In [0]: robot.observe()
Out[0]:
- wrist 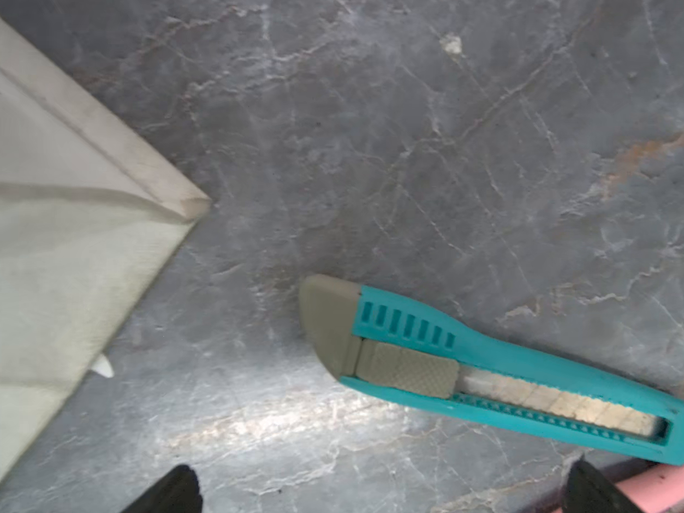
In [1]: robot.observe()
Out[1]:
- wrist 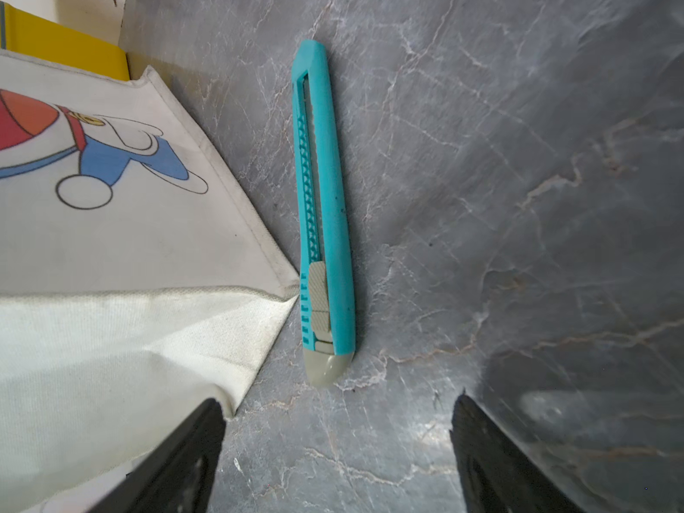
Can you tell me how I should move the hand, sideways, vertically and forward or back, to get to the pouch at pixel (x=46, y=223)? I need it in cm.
The fingertips need to go 12.2 centimetres to the left, 4.3 centimetres up and 5.2 centimetres forward.

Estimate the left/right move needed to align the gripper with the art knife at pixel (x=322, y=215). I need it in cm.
0.5 centimetres to the left, roughly.

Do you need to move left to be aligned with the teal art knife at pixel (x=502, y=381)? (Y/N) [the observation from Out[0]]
N

